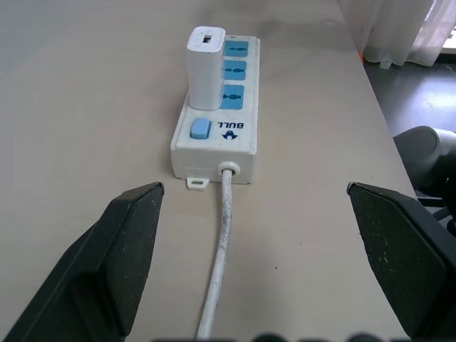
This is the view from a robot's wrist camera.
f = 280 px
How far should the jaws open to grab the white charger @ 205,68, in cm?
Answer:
roughly 2.3 centimetres
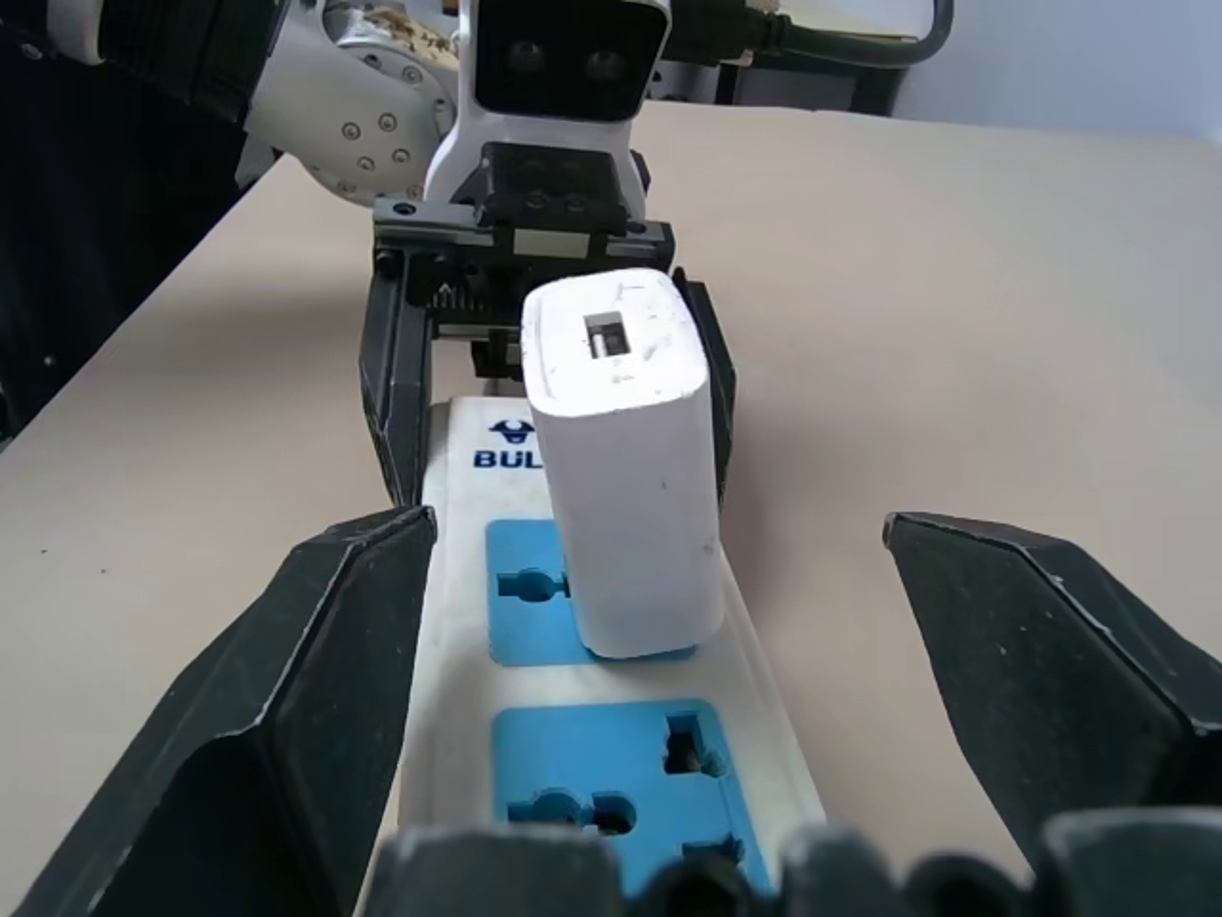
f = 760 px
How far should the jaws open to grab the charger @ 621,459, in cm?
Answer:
roughly 2.3 centimetres
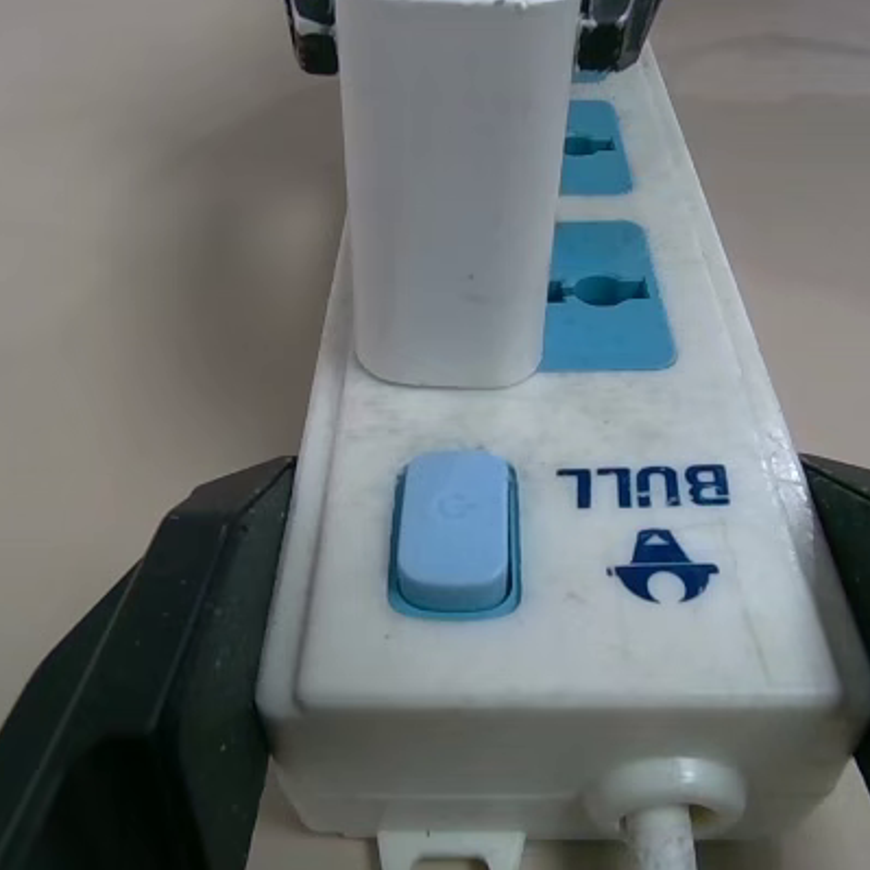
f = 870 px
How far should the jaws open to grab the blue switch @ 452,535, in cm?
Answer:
roughly 1.3 centimetres
